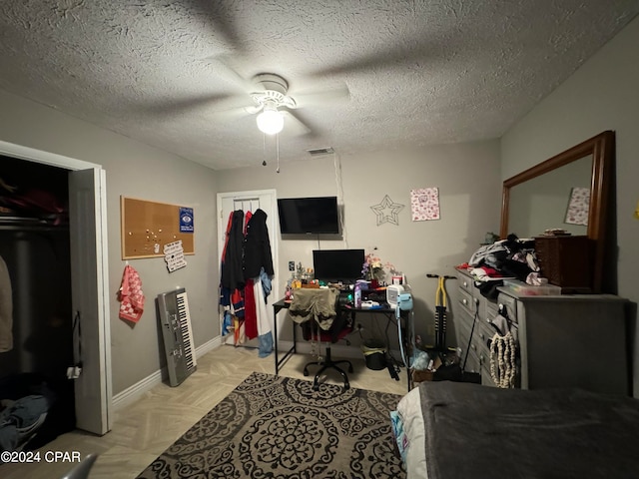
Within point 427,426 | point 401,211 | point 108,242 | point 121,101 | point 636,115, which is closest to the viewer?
point 427,426

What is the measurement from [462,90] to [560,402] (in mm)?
1795

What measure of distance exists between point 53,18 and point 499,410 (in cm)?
248

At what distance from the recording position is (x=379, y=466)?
154 cm

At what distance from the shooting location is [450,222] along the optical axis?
2.67m

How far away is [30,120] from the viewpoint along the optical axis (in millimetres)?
1657

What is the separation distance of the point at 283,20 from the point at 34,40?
1.18 metres

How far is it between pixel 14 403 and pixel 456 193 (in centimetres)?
414

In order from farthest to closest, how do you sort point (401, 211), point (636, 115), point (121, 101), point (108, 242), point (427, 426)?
point (401, 211) > point (108, 242) > point (121, 101) > point (636, 115) > point (427, 426)

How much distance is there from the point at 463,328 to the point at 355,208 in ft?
5.40

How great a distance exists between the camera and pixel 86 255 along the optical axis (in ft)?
6.13

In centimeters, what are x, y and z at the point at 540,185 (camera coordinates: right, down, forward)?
(168, -41, 186)

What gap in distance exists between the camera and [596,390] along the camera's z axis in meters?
1.24

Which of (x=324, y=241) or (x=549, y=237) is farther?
(x=324, y=241)

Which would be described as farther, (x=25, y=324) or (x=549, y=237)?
(x=25, y=324)

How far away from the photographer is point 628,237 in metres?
1.22

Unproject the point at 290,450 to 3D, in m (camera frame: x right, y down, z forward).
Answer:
(-0.20, 1.43, 1.67)

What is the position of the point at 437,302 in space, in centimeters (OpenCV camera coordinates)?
(127, 68, 263)

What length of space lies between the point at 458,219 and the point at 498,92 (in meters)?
1.28

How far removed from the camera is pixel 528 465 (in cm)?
74

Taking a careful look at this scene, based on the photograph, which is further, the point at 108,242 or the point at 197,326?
the point at 197,326

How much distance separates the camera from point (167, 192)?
2.70 meters

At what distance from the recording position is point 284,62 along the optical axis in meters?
1.34
